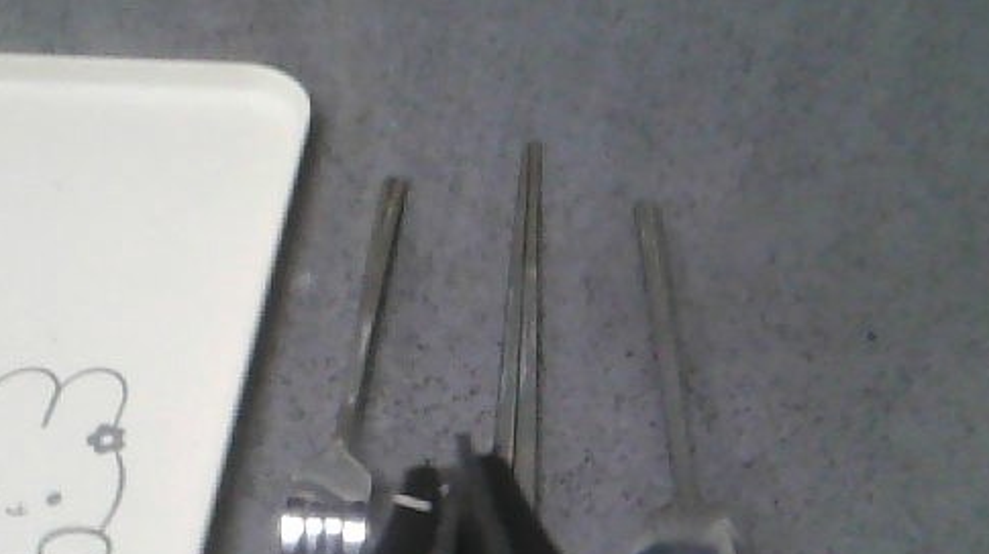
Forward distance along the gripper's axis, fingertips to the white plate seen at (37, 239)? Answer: About 10.3 inches.
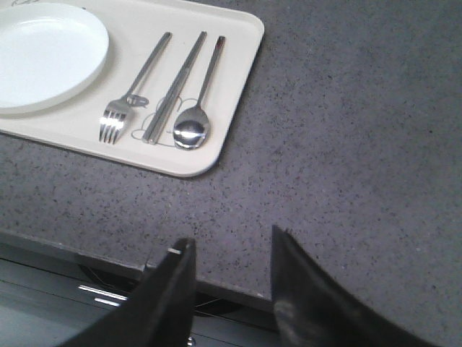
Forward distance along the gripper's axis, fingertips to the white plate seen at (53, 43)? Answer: About 14.6 inches.
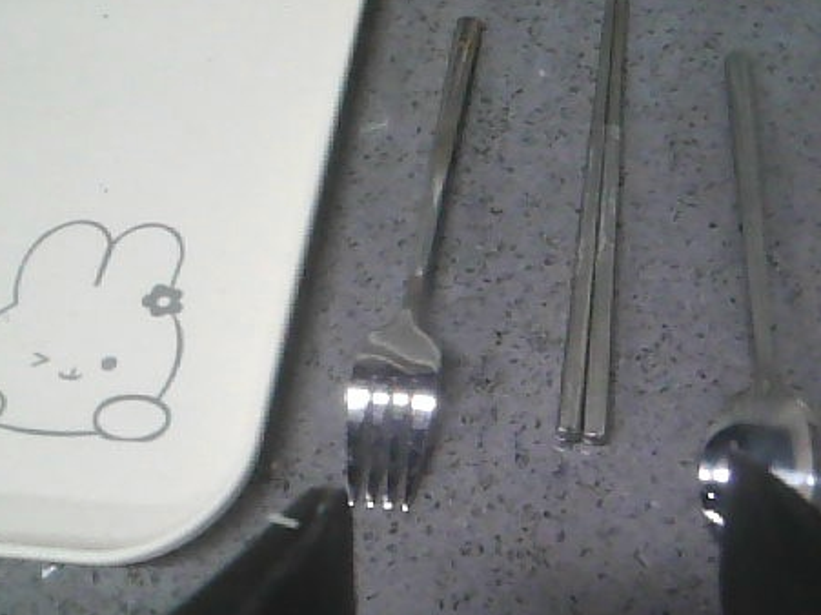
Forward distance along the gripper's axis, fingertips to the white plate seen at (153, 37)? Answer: About 9.5 inches.
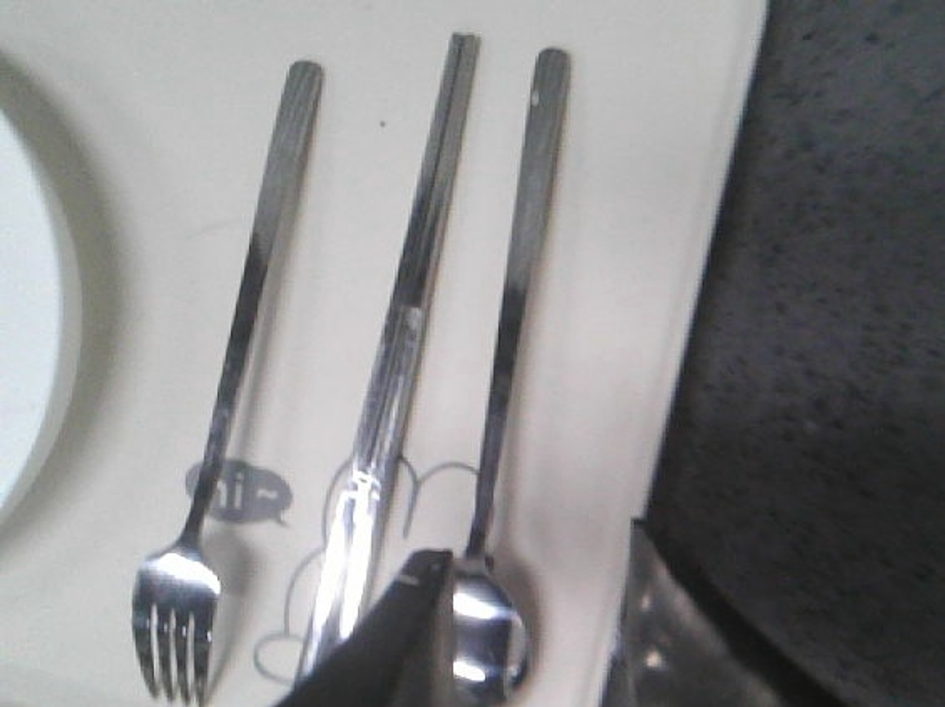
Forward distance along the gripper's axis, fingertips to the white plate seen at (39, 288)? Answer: About 5.2 inches.
